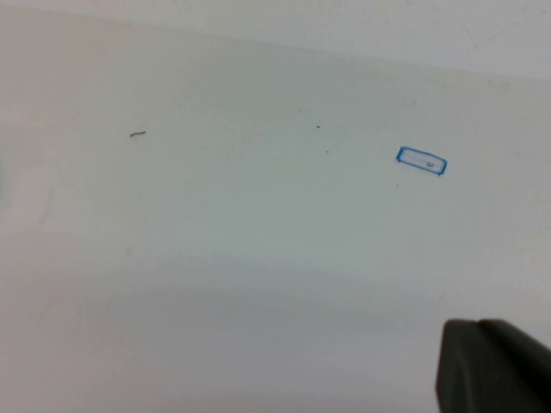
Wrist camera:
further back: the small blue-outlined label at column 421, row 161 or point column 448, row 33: point column 448, row 33
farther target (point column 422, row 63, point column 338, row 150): point column 422, row 63
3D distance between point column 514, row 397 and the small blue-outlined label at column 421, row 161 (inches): 14
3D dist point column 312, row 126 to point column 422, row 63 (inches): 7
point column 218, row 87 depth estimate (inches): 18
